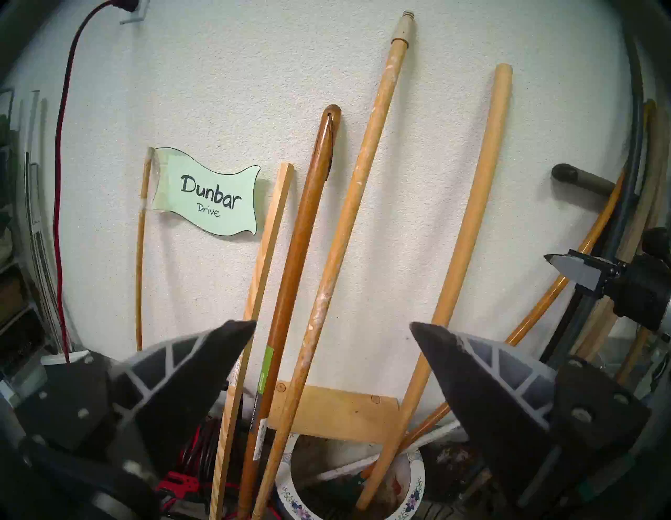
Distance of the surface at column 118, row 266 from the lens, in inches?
approx. 22.6in
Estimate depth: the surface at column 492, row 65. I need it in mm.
approx. 378mm
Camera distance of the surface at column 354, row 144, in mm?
approx. 448mm
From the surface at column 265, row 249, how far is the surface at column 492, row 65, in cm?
approx. 52.0cm
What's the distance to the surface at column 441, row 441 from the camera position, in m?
approx. 0.696m
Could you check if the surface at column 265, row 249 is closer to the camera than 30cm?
no
